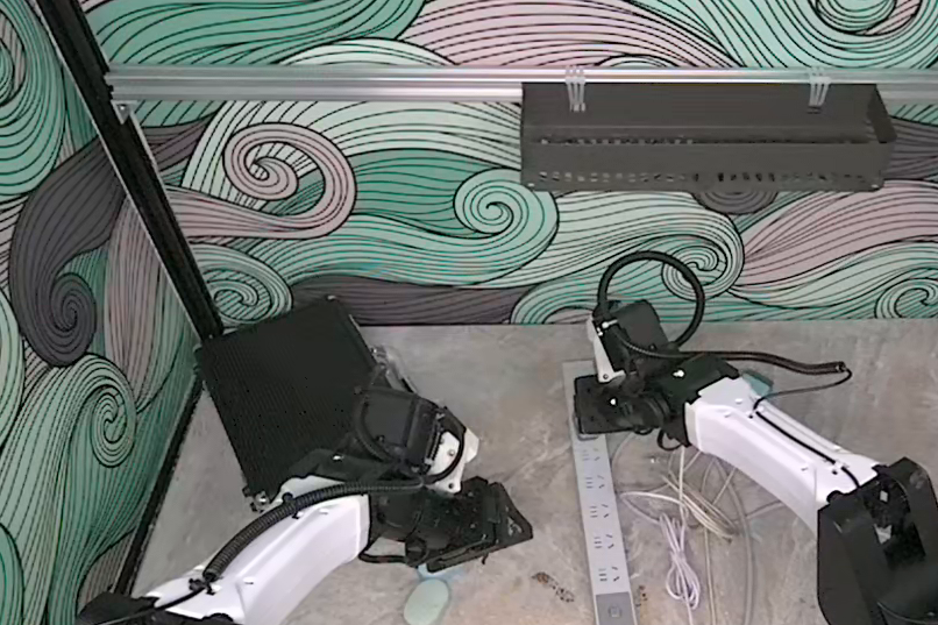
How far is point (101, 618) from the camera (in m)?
0.462
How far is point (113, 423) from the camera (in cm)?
102.6
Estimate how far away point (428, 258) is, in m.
1.205
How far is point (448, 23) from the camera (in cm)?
94.2
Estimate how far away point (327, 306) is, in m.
1.186
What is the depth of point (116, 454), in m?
1.040
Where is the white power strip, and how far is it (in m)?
(616, 596), 0.934 m
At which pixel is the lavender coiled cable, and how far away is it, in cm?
(682, 580), 95.2 cm
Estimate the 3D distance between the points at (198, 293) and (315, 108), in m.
0.351
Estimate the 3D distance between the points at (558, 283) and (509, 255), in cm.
8.2
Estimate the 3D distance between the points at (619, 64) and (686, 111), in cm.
9.4
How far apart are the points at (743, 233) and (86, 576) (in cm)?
92.0
